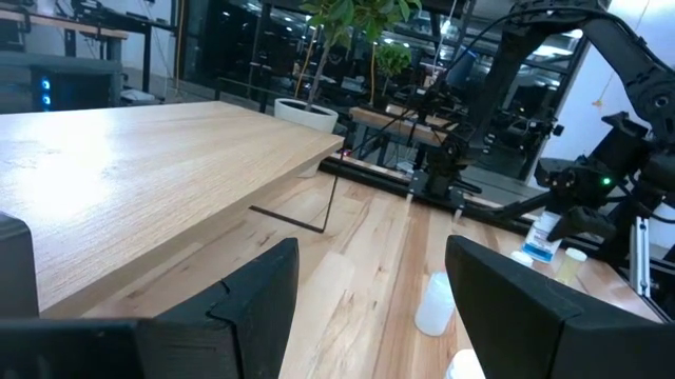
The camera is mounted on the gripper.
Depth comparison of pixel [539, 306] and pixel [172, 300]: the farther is pixel [172, 300].
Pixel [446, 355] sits 34 centimetres from the camera.
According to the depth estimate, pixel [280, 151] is 33 centimetres from the camera.
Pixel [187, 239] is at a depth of 17 centimetres.
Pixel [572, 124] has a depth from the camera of 359 centimetres.
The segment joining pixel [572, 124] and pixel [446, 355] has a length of 411 centimetres.
